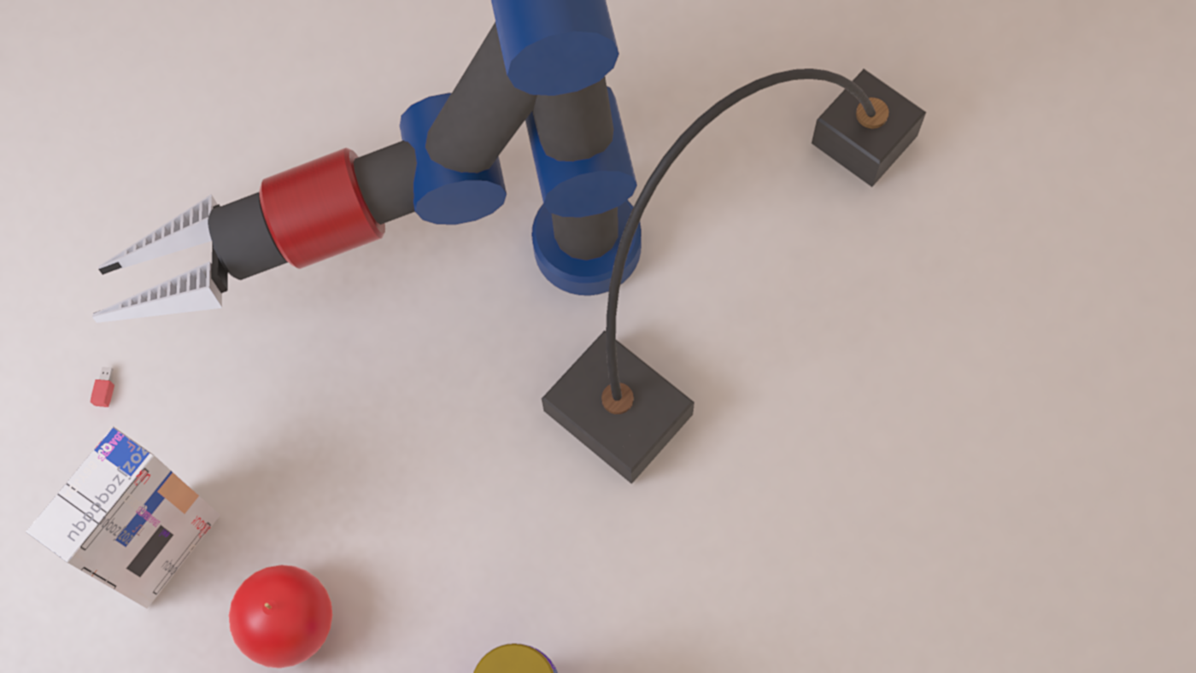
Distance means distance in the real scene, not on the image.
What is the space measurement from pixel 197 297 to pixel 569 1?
389 millimetres

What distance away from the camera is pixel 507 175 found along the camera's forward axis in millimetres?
1268

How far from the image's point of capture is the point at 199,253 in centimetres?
124.8

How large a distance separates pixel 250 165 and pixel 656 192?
0.358 meters

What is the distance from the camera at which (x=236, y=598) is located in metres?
1.082

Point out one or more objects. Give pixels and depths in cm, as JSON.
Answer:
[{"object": "plug", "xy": [102, 389], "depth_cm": 119.3}]

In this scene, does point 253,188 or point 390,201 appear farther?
point 253,188

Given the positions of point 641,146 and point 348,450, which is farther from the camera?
point 641,146

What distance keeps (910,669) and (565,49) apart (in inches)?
21.63

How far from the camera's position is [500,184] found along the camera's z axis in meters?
1.085

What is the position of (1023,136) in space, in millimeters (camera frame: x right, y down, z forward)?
(371, -175, 1268)

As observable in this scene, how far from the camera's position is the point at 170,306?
1086 millimetres

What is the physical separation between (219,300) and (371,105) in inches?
11.44

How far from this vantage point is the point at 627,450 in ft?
3.731

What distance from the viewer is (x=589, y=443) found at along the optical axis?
1.159 metres

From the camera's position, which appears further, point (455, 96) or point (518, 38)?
point (455, 96)

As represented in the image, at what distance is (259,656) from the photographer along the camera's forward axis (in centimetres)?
107.1

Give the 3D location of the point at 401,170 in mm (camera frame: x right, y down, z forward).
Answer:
(-147, -124, 1086)
